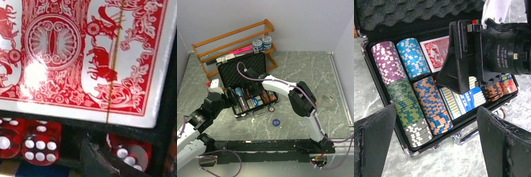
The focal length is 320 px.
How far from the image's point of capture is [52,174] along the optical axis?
0.490ft

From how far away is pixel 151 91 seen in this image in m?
0.132

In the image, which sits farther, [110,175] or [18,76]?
[18,76]

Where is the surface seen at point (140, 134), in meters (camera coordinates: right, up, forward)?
(0.021, -0.020, 0.140)

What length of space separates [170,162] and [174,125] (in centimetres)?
1.5

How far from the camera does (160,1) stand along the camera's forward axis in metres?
0.119

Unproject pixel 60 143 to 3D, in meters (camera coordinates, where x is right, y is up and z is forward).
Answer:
(-0.013, -0.026, 0.144)

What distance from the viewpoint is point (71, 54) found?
0.127 m

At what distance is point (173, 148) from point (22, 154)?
6.5cm

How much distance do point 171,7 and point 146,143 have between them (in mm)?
57

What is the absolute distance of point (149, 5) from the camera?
120 mm

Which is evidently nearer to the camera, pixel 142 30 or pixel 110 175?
pixel 110 175

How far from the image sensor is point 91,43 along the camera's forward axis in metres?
0.126

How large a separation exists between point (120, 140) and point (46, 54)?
50 millimetres

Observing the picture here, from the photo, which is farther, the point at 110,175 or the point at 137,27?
the point at 137,27

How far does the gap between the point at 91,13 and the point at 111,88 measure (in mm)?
31

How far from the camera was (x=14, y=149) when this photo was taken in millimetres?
143

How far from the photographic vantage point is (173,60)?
12.7 cm

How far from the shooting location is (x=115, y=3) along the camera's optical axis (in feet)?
0.393

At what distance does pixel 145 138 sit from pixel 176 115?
1.6 cm

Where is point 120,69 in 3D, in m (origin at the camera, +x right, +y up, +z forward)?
(0.012, 0.007, 0.129)
